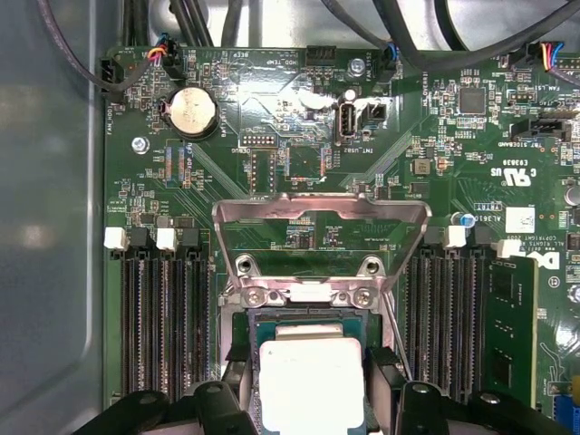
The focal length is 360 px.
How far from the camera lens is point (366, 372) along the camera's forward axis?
0.142 m

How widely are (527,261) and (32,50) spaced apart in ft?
0.616

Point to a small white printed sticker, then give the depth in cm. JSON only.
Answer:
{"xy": [519, 221], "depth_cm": 16.0}

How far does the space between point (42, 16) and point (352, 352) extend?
16.6cm

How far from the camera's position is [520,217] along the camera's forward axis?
6.30 inches

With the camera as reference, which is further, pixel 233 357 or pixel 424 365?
pixel 424 365

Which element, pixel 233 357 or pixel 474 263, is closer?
pixel 233 357

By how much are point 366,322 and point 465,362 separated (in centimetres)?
4.8

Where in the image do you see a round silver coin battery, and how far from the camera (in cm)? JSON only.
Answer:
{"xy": [189, 110], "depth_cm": 15.3}

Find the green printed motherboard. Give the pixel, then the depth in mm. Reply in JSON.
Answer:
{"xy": [271, 117], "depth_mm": 159}

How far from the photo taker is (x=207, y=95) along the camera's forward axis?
0.153m

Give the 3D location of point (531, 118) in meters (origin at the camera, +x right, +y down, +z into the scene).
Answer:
(0.109, -0.047, 0.160)

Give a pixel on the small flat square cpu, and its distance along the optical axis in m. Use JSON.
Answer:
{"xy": [308, 389], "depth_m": 0.140}

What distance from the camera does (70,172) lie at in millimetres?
139

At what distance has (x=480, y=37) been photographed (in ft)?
0.568

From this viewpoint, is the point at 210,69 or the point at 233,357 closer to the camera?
the point at 233,357

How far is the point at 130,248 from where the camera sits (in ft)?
0.489

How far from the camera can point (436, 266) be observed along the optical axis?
157 mm

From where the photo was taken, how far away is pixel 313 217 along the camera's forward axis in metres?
0.159

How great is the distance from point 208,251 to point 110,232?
0.133 feet

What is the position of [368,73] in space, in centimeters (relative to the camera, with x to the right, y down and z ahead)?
(3.5, -6.6, 15.9)

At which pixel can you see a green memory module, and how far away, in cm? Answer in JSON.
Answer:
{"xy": [512, 326], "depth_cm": 13.7}
